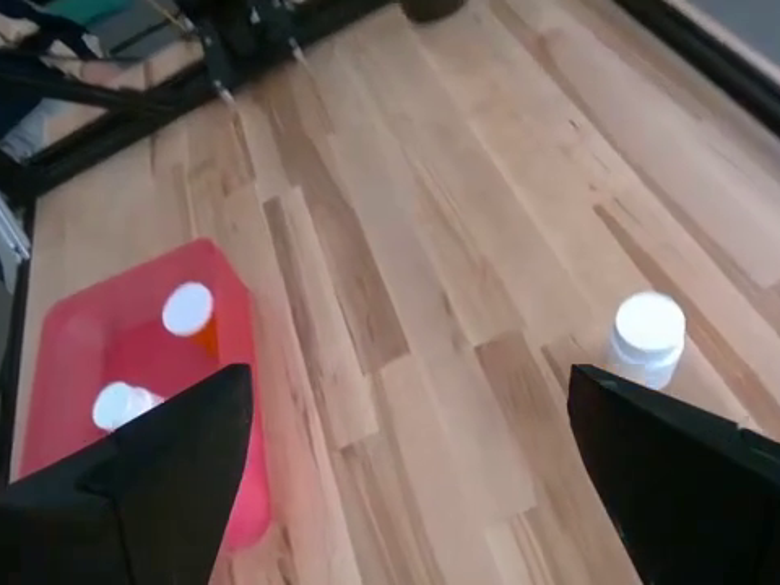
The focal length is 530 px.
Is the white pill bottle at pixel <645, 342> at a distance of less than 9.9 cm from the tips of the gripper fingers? no
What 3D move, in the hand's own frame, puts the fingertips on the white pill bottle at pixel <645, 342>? right 14.3 cm, down 7.2 cm and forward 16.7 cm
